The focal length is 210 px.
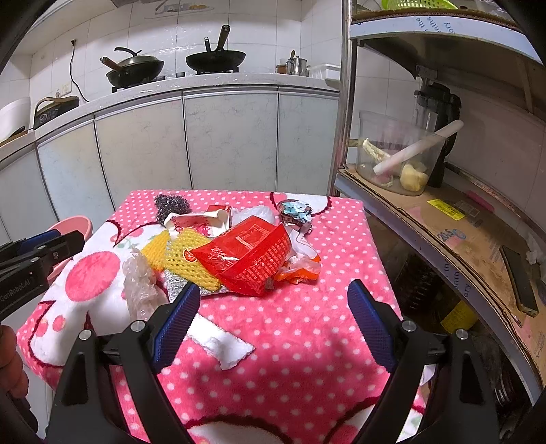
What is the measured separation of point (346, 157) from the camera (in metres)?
0.489

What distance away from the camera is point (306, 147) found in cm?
95.4

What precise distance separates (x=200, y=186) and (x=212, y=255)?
0.758 meters

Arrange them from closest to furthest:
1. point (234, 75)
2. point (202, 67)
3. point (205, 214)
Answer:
point (205, 214) → point (234, 75) → point (202, 67)

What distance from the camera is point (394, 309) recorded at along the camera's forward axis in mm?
201

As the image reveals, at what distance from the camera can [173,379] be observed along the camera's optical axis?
139mm

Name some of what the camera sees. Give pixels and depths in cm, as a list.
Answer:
- red wrapper [250,257]: 19.3 cm
- orange wrapper [300,269]: 23.2 cm
- small blue-grey crumpled scrap [295,210]: 30.9 cm

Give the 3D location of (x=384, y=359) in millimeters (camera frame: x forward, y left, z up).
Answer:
(61, -43, -52)

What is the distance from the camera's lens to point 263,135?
2.798 ft

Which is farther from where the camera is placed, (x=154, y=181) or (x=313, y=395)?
(x=154, y=181)

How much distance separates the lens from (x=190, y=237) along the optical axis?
0.780 feet

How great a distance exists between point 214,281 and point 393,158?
46.1 cm

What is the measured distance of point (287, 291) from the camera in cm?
24.0

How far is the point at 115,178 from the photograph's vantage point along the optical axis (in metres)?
0.693

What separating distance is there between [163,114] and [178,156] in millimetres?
191

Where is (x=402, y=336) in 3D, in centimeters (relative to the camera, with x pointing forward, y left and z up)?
(6.3, -5.0, -4.3)

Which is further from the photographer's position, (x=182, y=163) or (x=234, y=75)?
(x=182, y=163)

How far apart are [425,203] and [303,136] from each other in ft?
2.253
